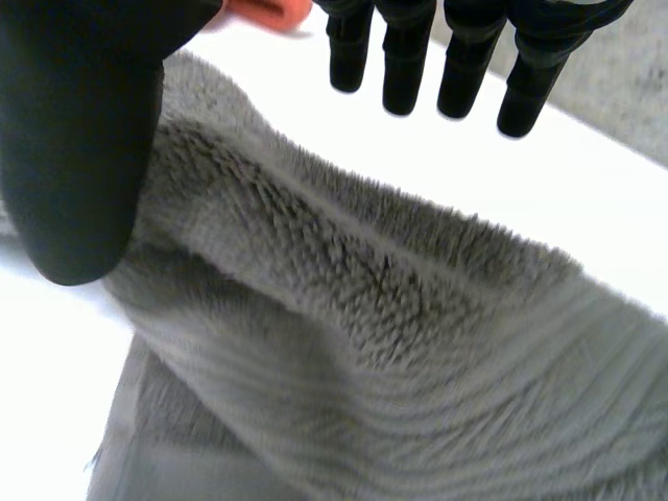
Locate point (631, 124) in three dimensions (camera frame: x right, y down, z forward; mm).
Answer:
(353, -143, 477)

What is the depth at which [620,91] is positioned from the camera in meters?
0.47

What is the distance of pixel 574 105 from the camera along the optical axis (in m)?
0.51

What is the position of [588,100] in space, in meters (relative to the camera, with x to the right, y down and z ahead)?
(0.314, -0.179, 0.497)

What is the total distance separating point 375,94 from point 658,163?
34.3 cm

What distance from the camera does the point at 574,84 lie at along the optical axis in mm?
501

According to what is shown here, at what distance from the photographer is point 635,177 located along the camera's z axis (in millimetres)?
436

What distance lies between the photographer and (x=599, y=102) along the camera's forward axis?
0.49m

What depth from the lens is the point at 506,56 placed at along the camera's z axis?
540 millimetres

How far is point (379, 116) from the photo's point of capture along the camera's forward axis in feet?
1.31

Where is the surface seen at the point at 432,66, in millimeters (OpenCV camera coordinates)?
(126, -222, 503)

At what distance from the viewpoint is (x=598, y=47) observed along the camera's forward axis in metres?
0.47

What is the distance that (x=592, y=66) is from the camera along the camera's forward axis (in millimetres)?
482
